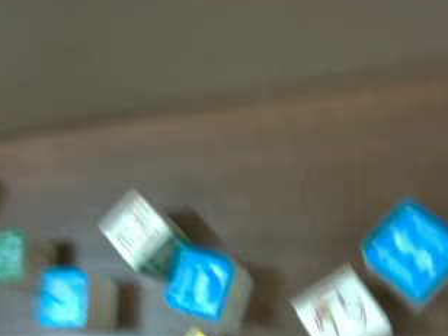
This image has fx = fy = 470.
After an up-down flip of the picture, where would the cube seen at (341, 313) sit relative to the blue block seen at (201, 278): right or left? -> right
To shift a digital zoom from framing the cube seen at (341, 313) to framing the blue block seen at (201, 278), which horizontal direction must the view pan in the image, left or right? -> left
